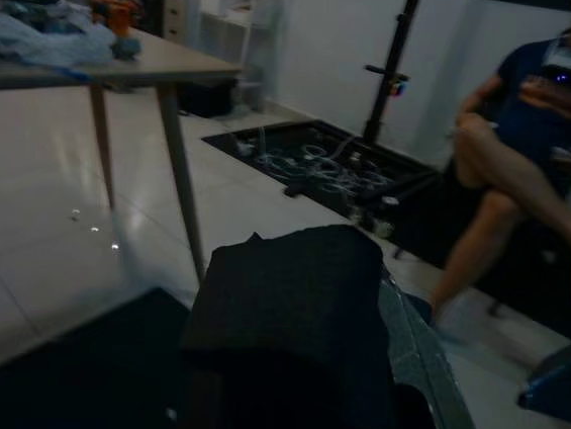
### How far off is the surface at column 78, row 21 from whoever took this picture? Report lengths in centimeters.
About 83.2cm

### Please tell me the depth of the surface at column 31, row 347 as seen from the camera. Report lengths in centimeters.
About 103.8cm

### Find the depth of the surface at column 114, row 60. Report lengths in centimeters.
About 82.2cm

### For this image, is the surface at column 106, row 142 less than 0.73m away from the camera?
No

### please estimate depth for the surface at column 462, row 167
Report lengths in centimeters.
About 129.3cm

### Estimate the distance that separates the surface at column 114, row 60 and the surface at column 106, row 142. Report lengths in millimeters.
About 650mm

